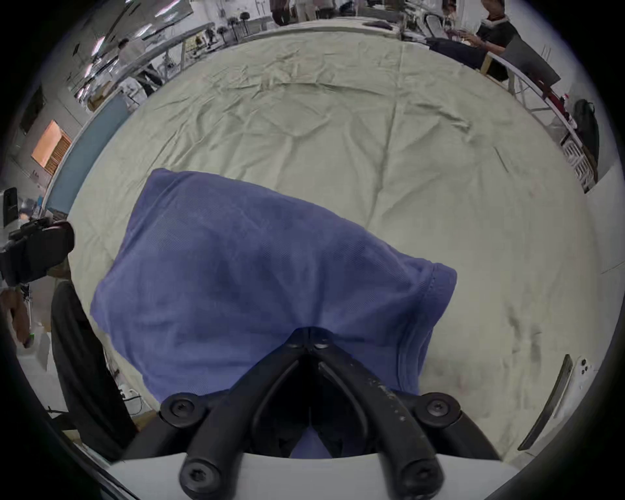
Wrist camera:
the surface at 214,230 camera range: 109 mm.
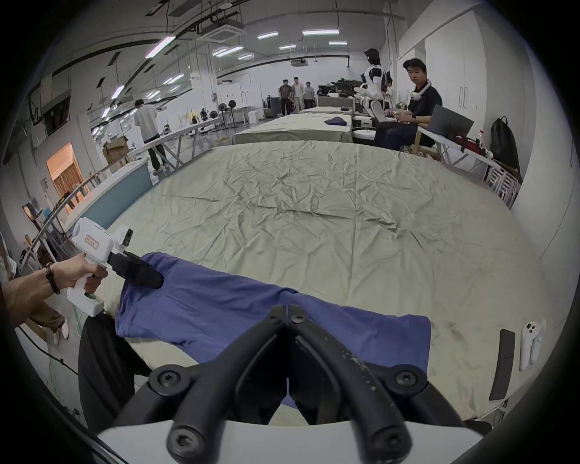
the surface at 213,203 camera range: 508 mm.
